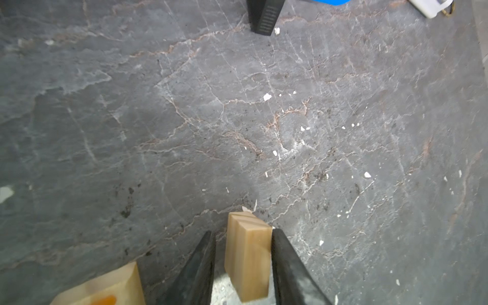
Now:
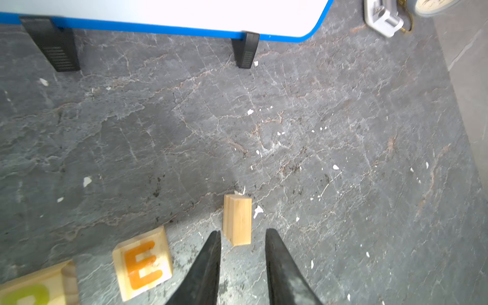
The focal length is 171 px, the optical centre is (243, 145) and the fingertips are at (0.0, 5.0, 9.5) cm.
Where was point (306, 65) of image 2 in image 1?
[339, 41]
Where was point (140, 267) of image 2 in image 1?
out of view
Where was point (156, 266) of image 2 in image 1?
out of view
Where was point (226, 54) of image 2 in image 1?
[237, 12]
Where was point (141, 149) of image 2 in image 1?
[104, 144]
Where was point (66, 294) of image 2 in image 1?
out of view
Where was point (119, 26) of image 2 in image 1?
out of view
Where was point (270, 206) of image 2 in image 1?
[288, 227]
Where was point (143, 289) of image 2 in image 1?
out of view
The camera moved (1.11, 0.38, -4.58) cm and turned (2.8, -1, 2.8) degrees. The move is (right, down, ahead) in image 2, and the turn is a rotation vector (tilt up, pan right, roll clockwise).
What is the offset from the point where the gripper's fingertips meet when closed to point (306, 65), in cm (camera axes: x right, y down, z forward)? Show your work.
Same point in image 1: (339, 41)
Lens distortion: small
Without the rotation = (339, 41) rotated by (-2.8, 1, -2.8) degrees = (335, 47)
Parallax in x = 335 - 306 = 29 px
Pixels from centre = 335 - 243 = 92 px
Depth = (focal length * move right - pixels from centre * move ahead) / parallax = (171 * 1.11 - 92 * (-4.58)) / 29 = (189.81 - (-421.36)) / 29 = 611.17 / 29 = 21.1 cm
Right of the camera ≈ 7.9 cm
Down from the camera ≈ -9.2 cm
From the fingertips = (right, down, depth) - fingertips = (7.9, -9.2, 21.1) - (0.0, 5.0, 9.5) = (7.9, -14.2, 11.6) cm
Between the fingers? no
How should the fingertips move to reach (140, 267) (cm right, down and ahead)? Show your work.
Same point in image 1: out of view, so can't triangulate
Estimated depth ≈ 11.0 cm
Right of the camera ≈ -6.7 cm
Down from the camera ≈ 7.4 cm
From the fingertips = (right, down, depth) - fingertips = (-6.7, 7.4, 11.0) - (0.0, 5.0, 9.5) = (-6.7, 2.4, 1.5) cm
Between the fingers? no
